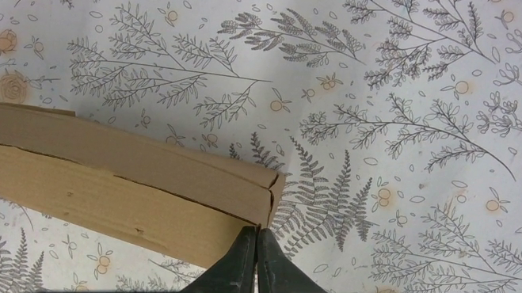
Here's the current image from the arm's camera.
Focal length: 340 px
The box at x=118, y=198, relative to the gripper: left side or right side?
Left
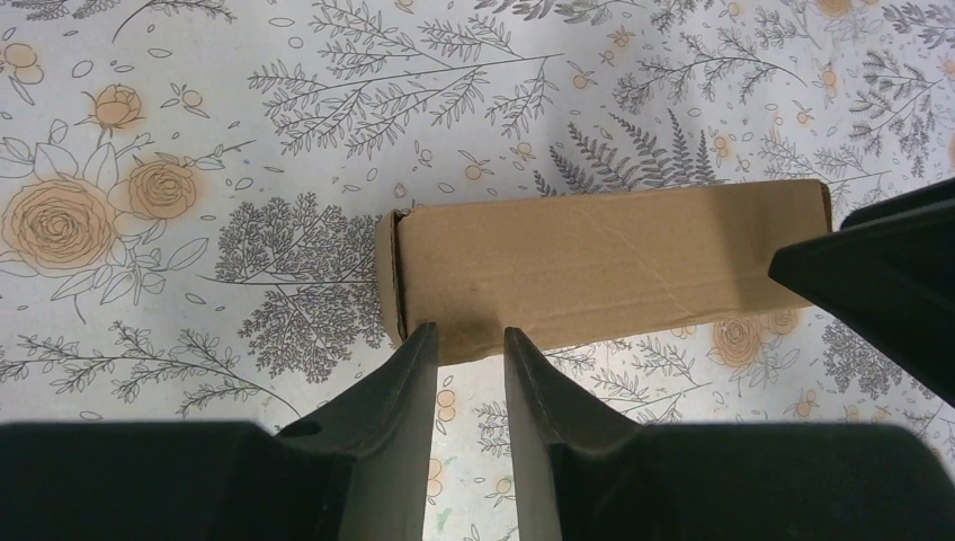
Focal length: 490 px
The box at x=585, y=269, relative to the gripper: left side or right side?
Right
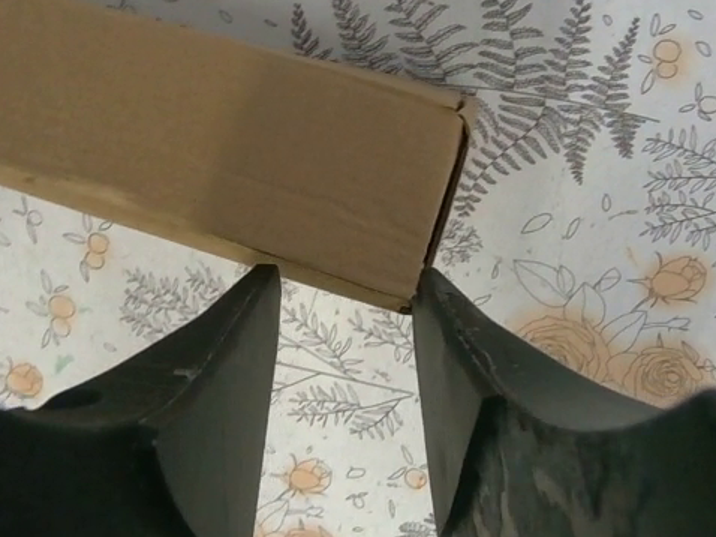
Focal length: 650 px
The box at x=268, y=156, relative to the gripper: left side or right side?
Left
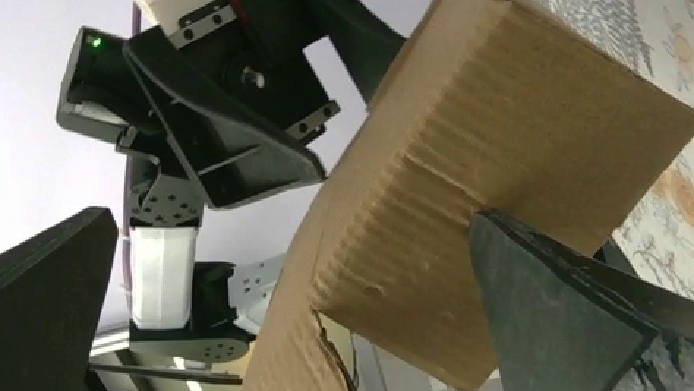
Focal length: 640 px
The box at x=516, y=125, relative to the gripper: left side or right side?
Right
